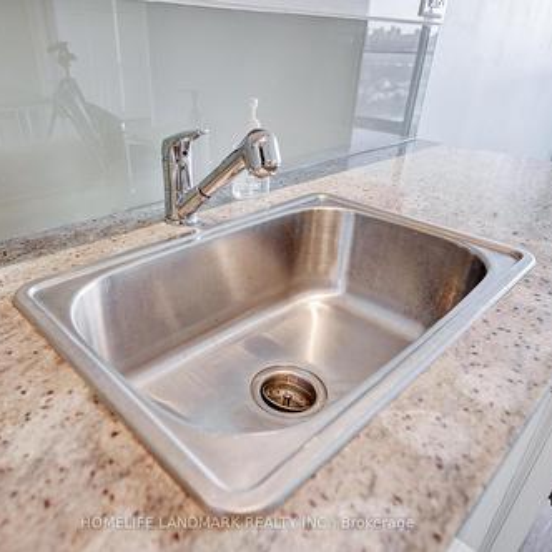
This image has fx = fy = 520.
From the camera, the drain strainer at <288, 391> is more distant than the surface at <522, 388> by 25 centimetres.
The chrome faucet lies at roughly 74 centimetres from the camera.
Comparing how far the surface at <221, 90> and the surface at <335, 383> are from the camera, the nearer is the surface at <335, 383>.
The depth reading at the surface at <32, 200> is 78 centimetres.
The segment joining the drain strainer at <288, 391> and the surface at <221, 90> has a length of 55 centimetres.
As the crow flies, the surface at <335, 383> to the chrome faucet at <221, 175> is 35 centimetres.
